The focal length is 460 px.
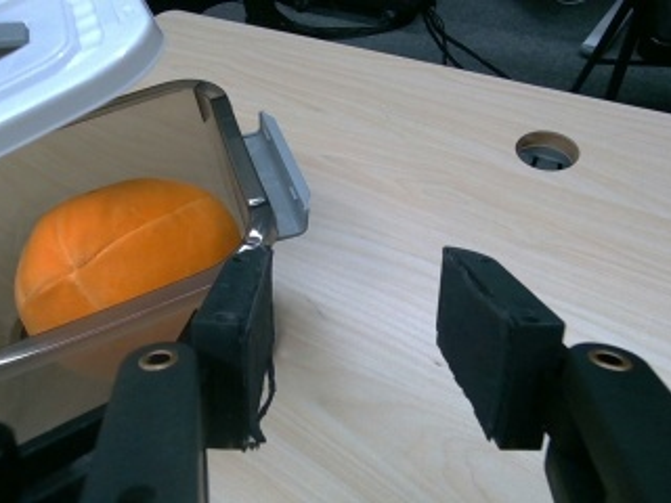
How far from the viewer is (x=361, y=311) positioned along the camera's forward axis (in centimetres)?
31.6

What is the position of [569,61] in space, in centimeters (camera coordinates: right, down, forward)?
(75.0, -61.1, 148.7)

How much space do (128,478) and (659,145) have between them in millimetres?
453

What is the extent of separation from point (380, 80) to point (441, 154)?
125mm

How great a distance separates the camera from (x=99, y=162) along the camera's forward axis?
290 mm

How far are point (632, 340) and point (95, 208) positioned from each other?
1.034 feet

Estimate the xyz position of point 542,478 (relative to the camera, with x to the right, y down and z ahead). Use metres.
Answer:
(0.110, 0.122, 0.246)

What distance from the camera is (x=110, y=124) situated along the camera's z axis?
0.28m

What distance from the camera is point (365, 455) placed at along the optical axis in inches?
10.25

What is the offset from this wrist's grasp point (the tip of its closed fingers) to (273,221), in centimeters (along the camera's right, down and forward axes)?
(-3.2, -2.2, 9.2)

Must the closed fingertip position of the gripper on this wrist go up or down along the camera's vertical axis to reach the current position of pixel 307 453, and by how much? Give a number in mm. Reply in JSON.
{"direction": "down", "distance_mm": 109}

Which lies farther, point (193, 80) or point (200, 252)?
point (193, 80)

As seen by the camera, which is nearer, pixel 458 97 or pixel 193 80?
pixel 193 80

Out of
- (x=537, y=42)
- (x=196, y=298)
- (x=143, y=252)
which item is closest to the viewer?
(x=196, y=298)

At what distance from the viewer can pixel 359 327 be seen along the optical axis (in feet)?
1.01

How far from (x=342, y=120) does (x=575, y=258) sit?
23.8 centimetres

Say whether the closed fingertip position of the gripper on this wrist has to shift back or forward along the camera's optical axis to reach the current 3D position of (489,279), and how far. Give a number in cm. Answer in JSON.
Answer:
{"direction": "back", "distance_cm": 2.5}

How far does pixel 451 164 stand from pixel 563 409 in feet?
1.12

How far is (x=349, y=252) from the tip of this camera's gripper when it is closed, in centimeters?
23.4

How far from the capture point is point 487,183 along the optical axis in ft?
1.23

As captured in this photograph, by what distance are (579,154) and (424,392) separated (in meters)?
0.25

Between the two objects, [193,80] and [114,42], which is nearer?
[114,42]

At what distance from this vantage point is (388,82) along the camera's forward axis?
468 mm

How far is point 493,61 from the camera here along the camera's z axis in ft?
5.03

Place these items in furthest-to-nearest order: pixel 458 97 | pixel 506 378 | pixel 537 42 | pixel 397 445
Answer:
1. pixel 537 42
2. pixel 458 97
3. pixel 397 445
4. pixel 506 378

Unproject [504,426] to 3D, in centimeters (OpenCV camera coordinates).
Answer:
(2.9, 3.0, 7.8)

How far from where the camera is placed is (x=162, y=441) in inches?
2.06
